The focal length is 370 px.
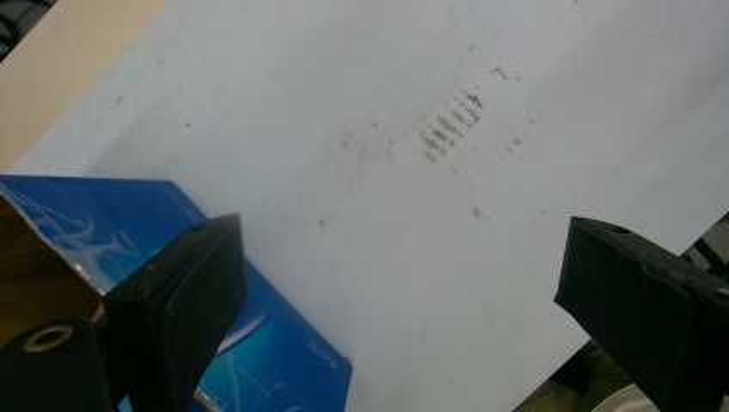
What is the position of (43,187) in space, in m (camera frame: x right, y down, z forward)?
(-0.180, -0.010, 0.208)

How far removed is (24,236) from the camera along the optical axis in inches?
9.90

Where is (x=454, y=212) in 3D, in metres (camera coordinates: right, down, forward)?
(0.083, 0.005, 0.347)

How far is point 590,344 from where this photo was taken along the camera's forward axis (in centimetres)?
53.4

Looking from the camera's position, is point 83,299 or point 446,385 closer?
point 83,299

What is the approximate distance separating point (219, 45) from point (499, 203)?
298mm

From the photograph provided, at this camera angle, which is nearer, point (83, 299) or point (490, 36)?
point (83, 299)

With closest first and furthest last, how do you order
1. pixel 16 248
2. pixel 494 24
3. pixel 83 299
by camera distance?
pixel 16 248, pixel 83 299, pixel 494 24

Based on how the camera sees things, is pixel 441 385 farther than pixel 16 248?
Yes

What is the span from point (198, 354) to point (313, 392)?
0.223m

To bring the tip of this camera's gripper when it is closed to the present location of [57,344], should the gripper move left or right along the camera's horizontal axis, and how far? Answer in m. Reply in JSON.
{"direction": "left", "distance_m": 0.055}

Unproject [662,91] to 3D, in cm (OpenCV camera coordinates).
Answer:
(27.0, -10.4, 33.5)

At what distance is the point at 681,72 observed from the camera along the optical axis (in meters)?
0.333

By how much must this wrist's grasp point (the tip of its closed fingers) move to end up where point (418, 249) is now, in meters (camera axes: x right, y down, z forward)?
(0.041, 0.033, 0.236)

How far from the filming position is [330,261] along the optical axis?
1.153 ft

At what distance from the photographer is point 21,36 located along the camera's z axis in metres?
1.024

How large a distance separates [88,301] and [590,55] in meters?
0.478

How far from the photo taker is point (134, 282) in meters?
0.065

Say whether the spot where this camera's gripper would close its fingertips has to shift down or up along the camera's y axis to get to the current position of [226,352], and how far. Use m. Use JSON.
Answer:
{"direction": "down", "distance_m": 0.081}

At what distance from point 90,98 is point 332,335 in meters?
0.321

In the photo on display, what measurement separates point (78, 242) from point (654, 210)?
442mm

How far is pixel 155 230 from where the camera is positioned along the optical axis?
0.264 metres

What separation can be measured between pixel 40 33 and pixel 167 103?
6.06 inches

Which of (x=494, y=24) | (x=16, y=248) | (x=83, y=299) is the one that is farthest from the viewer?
(x=494, y=24)

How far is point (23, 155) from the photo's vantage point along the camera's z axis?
0.366m

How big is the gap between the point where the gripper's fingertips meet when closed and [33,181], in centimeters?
21.6

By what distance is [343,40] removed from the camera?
34.1cm
